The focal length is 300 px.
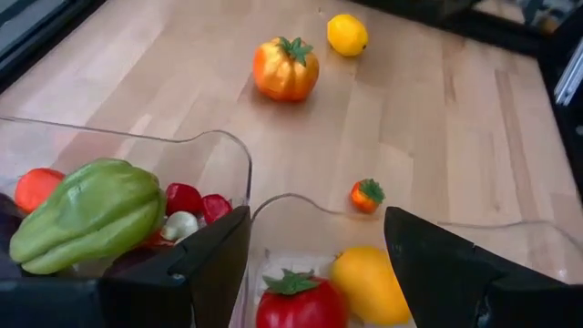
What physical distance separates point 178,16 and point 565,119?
1.979ft

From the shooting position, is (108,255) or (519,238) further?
(519,238)

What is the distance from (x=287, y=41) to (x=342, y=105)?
0.11 m

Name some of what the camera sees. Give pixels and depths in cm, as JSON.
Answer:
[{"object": "red tomato", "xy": [293, 305], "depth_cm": 20.2}]

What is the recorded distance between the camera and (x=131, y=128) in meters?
0.33

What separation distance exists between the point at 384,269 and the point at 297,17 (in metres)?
0.41

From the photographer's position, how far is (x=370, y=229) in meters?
0.31

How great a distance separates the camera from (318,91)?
1.307ft

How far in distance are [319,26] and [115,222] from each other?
0.41 m

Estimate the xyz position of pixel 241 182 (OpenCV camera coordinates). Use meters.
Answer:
(-0.055, 0.017, 0.313)

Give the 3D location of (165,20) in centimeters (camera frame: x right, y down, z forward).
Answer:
(-18.6, -21.1, 42.2)

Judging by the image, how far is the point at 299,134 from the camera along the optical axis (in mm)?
357

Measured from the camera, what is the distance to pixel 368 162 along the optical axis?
0.35 meters

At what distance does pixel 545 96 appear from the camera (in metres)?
0.47

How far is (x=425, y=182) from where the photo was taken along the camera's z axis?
350 millimetres

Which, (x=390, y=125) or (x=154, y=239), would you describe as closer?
(x=154, y=239)

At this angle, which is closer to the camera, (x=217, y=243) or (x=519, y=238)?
(x=217, y=243)

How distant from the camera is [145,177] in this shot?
21.2 cm
